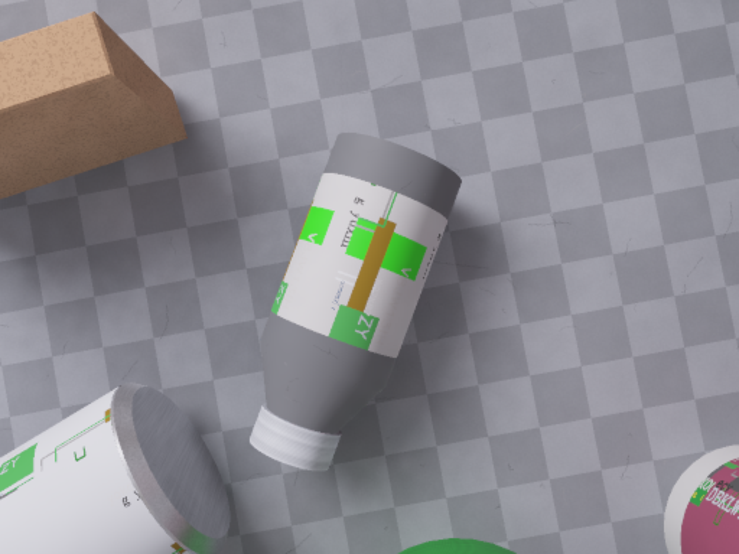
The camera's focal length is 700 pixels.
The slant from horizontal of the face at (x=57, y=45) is 0 deg.
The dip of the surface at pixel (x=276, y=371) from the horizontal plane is 47 deg.
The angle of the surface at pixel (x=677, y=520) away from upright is 1 deg.
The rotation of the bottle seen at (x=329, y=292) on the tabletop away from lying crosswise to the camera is 69 deg.
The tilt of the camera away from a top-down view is 2 deg.
